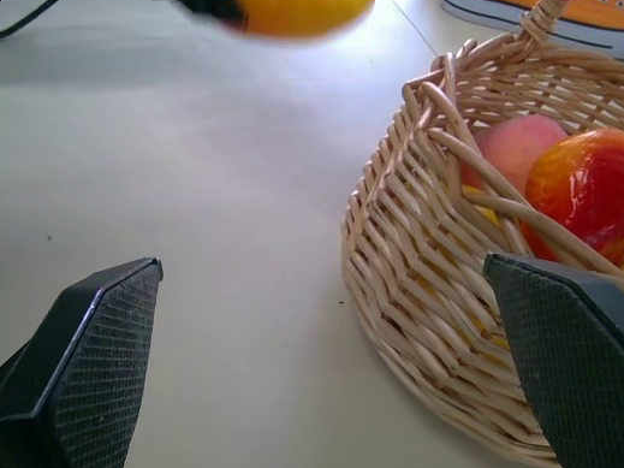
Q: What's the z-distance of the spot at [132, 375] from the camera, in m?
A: 0.080 metres, roughly.
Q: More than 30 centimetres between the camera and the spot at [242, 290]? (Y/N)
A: N
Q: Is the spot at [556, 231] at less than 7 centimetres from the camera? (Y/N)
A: N
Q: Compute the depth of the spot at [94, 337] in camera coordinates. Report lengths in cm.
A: I'd say 6.5 centimetres.
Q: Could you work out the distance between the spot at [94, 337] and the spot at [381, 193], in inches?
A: Roughly 6.0 inches in a straight line.
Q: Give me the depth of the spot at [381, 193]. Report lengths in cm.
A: Roughly 20.1 centimetres.
